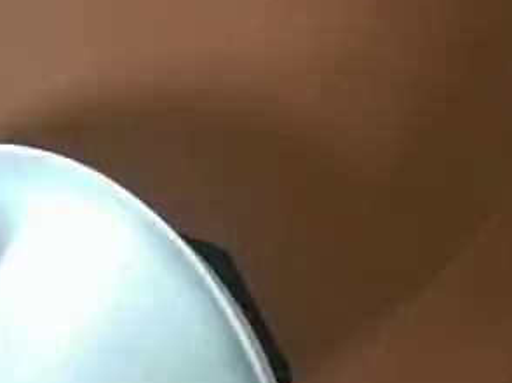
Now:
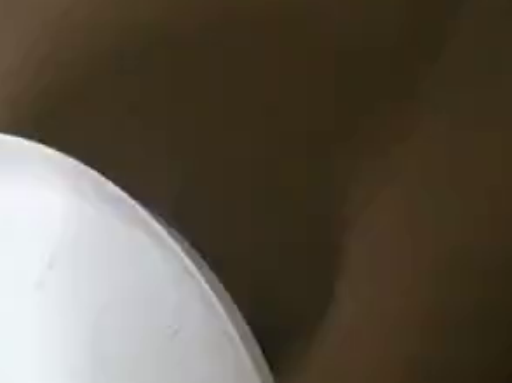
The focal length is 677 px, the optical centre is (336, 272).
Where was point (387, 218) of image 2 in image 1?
[482, 279]
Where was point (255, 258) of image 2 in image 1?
[340, 268]
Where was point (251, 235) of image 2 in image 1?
[351, 240]
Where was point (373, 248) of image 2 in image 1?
[453, 306]
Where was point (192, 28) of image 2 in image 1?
out of view
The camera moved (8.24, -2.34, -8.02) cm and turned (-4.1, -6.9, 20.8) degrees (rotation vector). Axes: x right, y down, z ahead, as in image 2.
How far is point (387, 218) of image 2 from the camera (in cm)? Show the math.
In image 1: (482, 279)
Lens distortion: small
Corrected for the turn = (482, 279) rotated by (4.1, 6.9, -20.8) degrees = (553, 162)
Disparity in x = 553 - 387 = 166 px
Pixels from centre = 553 - 336 = 217 px
Depth = (focal length * move right - pixels from centre * move ahead) / disparity = (677 * 8.24 - 217 * (-8.02)) / 166 = (5578.48 - (-1740.34)) / 166 = 7318.82 / 166 = 44.1 cm
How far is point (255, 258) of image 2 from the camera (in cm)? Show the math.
In image 1: (340, 268)
Lens distortion: small
Corrected for the turn = (340, 268) rotated by (4.1, 6.9, -20.8) degrees = (410, 204)
Disparity in x = 410 - 255 = 155 px
Pixels from centre = 410 - 336 = 74 px
Depth = (focal length * move right - pixels from centre * move ahead) / disparity = (677 * 8.24 - 74 * (-8.02)) / 155 = (5578.48 - (-593.48)) / 155 = 6171.96 / 155 = 39.8 cm
